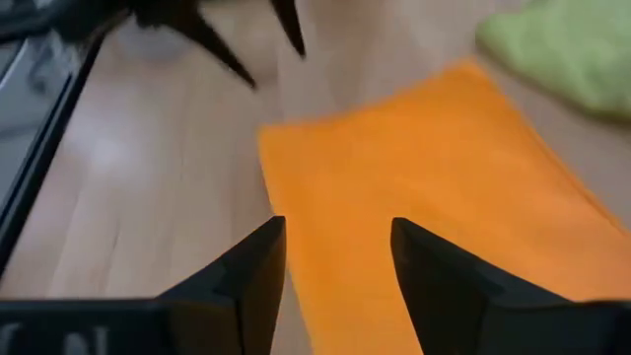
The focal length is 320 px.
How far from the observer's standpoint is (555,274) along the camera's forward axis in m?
0.182

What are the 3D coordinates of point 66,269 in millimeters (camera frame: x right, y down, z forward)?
(-191, 70, 244)

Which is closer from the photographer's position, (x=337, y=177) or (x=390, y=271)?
(x=390, y=271)

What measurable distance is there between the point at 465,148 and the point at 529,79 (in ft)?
0.293

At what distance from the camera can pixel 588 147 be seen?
21.9 cm

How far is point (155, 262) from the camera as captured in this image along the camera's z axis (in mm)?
233

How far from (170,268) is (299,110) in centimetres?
16.5

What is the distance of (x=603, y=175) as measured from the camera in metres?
0.207

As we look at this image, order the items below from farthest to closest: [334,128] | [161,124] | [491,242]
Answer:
[161,124]
[334,128]
[491,242]

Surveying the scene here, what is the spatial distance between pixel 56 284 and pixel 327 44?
1.028ft

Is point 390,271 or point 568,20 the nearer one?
point 390,271

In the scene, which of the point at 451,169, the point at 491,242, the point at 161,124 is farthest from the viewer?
the point at 161,124

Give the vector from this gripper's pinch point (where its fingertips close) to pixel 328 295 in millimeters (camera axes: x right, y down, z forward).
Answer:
(-2, 54, 89)

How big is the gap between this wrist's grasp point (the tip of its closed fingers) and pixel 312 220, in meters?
0.119

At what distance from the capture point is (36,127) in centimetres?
34.3

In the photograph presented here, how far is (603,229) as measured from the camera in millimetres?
190

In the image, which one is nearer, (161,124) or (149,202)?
(149,202)

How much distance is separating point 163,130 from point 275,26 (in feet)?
0.563

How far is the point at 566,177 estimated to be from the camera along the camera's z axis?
0.211m

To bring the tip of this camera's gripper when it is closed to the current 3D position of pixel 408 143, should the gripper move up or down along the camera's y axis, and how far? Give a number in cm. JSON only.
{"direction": "up", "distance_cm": 4.5}

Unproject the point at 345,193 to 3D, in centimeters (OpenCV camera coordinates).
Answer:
(2.2, 1.1, 23.3)

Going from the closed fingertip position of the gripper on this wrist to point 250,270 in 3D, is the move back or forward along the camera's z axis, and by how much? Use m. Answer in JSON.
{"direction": "back", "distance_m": 0.042}

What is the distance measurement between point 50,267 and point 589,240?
0.375 meters

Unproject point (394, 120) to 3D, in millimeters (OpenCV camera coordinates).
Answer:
(64, -47, 261)

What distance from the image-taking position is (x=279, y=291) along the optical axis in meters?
0.090

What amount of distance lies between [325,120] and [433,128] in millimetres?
88

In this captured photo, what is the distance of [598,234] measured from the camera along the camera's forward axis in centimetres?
18.9
